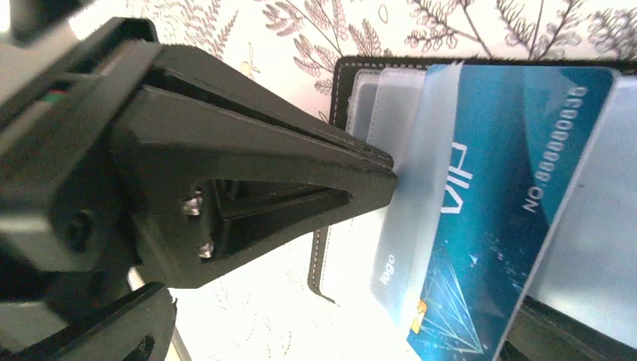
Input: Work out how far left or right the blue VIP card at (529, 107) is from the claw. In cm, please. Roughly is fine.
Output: Close to 4 centimetres to the right.
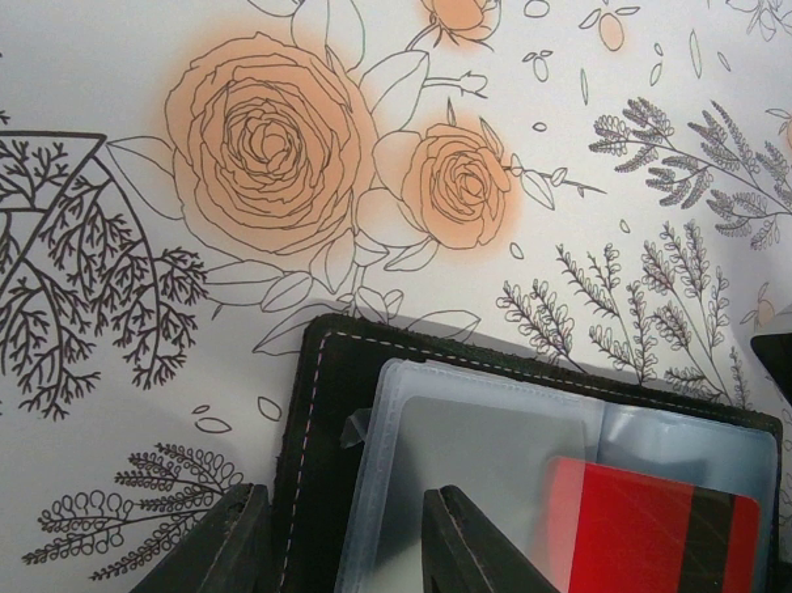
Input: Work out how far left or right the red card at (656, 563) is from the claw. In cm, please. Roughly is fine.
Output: Close to 7 centimetres to the right.
